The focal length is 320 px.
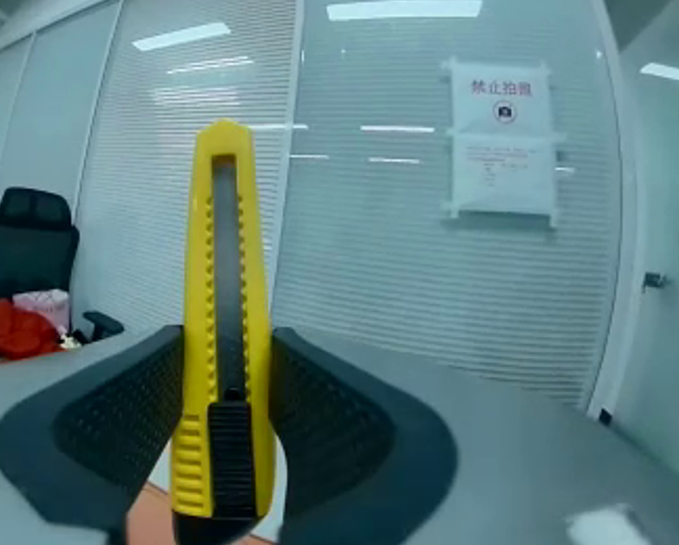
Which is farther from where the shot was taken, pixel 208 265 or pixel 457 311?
pixel 457 311

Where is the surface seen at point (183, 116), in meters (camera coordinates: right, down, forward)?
(-0.593, -0.599, 1.027)

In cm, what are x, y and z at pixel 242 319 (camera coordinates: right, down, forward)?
(-3.2, 1.7, 10.8)

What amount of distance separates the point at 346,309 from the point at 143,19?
1.60 metres

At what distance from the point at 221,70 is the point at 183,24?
0.37m

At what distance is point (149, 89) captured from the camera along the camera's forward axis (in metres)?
1.03

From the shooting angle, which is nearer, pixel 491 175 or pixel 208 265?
pixel 208 265

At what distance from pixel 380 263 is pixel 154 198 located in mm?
885

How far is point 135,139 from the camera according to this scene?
1.07m

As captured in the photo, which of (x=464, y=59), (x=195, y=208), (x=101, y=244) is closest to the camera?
(x=195, y=208)

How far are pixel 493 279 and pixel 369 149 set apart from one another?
52.7 centimetres

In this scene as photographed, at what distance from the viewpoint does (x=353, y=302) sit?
1.02 m

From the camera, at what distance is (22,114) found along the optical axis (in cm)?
120.1

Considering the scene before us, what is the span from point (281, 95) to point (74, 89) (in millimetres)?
1286

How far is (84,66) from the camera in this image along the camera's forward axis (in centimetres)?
108.2

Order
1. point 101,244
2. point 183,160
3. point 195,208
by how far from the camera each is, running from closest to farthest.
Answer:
point 195,208, point 183,160, point 101,244

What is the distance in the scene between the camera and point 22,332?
792mm

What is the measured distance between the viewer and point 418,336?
100.5 centimetres

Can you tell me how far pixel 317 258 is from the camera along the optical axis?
102.0 cm

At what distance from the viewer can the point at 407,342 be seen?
101.2 centimetres

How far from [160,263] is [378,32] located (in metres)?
1.17

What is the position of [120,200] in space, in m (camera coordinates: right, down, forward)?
(-0.924, -0.271, 1.116)

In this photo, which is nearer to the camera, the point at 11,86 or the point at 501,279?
the point at 501,279
